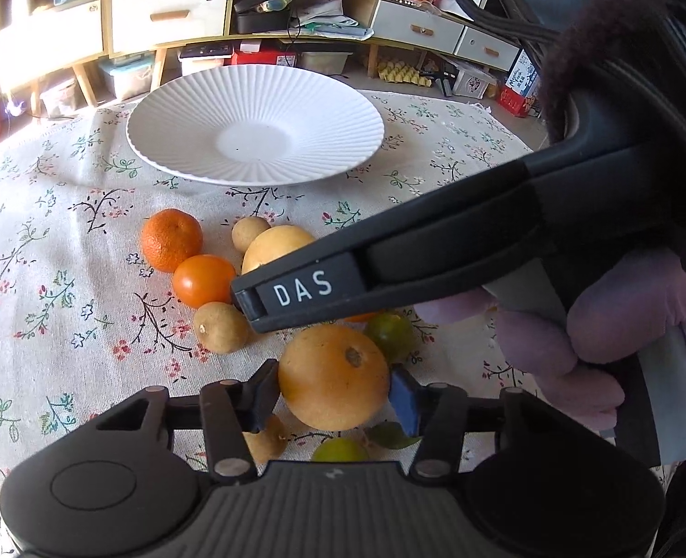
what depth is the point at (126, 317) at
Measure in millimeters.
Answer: About 155 mm from the camera.
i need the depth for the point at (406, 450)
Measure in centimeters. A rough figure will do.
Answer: It's 15 cm away.
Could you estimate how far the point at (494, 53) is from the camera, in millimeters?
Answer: Its depth is about 1301 mm.
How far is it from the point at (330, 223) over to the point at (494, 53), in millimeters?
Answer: Somewhere around 1715 mm.
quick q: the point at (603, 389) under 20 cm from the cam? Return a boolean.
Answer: True
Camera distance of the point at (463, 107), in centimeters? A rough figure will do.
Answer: I'd say 47 cm.
